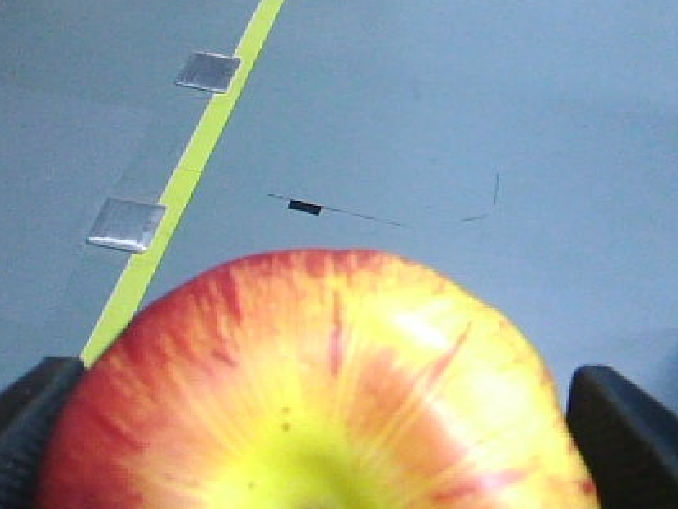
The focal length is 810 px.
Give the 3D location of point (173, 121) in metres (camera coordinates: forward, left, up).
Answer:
(1.707, 0.350, 0.283)

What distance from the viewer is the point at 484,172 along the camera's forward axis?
160.7 centimetres

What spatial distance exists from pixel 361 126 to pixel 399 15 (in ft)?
1.238

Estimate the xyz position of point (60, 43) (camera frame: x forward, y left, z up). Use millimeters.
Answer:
(1862, 645, 488)

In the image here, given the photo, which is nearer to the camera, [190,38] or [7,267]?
[7,267]

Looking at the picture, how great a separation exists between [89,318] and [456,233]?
68.0 cm

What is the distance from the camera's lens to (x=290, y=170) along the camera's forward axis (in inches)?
63.68

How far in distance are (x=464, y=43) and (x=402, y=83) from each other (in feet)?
0.641

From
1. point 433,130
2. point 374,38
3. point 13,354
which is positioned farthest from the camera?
point 374,38

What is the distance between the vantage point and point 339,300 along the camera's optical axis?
0.352 feet

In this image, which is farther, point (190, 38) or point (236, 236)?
point (190, 38)

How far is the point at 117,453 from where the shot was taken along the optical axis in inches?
3.93

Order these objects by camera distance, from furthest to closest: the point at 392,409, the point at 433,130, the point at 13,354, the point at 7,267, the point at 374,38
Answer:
1. the point at 374,38
2. the point at 433,130
3. the point at 7,267
4. the point at 13,354
5. the point at 392,409

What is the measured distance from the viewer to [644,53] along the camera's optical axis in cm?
180.4

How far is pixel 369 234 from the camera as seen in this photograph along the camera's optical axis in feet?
4.997

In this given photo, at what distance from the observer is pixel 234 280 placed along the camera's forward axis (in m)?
0.112

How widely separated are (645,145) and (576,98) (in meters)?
0.181

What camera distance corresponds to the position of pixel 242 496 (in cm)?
9.8

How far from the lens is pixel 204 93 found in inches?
69.11

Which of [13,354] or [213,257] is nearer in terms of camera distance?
[13,354]

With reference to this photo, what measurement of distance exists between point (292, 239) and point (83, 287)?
1.264ft

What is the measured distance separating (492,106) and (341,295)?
1.672 m

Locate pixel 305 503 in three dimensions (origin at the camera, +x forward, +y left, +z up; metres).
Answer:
(0.100, 0.004, -0.030)
